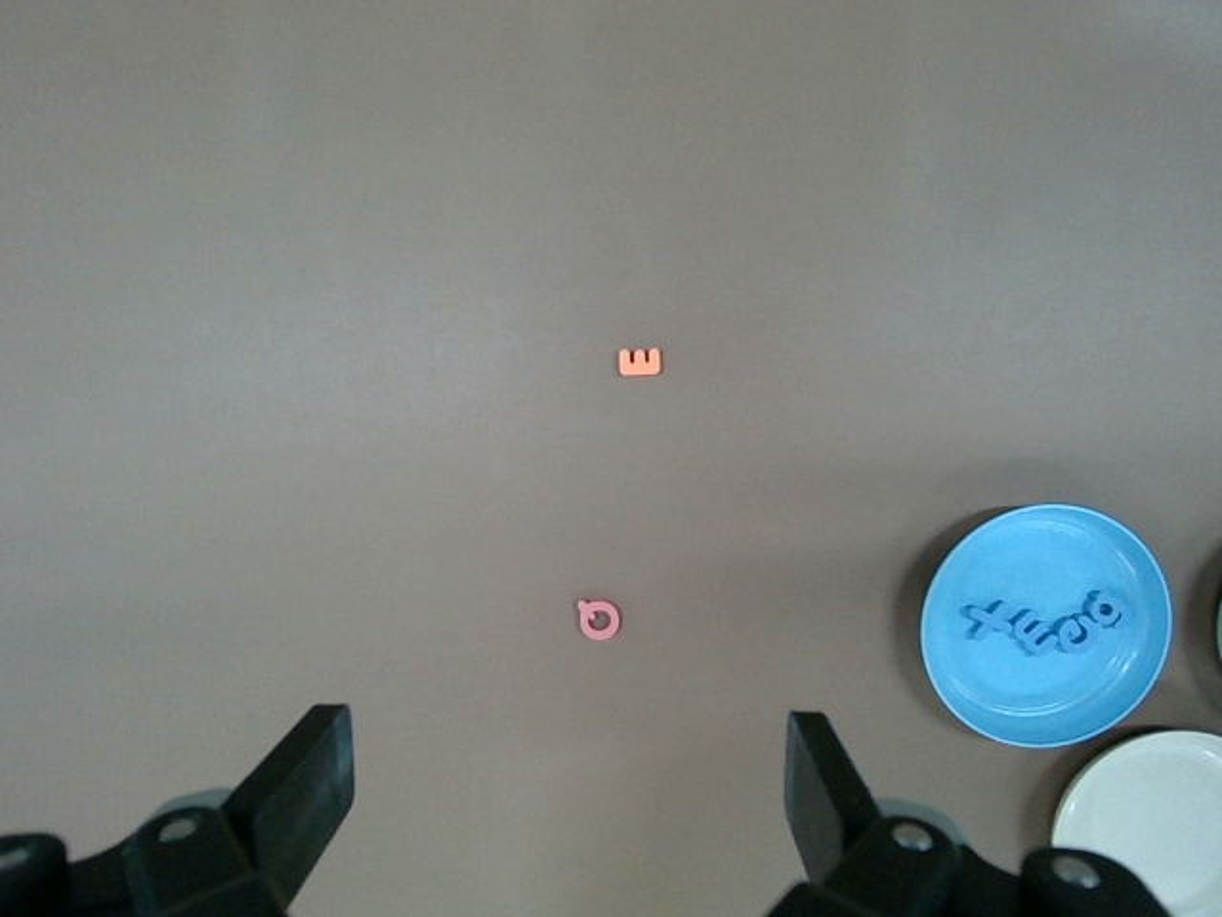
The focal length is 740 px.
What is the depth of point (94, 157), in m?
0.59
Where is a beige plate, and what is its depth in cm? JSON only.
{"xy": [1148, 810], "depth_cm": 61.1}
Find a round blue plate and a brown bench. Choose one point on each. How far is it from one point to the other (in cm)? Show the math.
Round blue plate: at (953, 660), depth: about 60.3 cm
Brown bench: at (382, 230), depth: about 58.7 cm
Difference in the image plane: about 57.8 cm
Depth difference = 60.3 - 58.7 = 1.6 cm
Distance = sqrt(difference in the image plane^2 + depth difference^2) = sqrt(57.8^2 + 1.6^2) = 57.8 cm
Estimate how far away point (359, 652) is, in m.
0.62
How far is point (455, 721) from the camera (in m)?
0.62
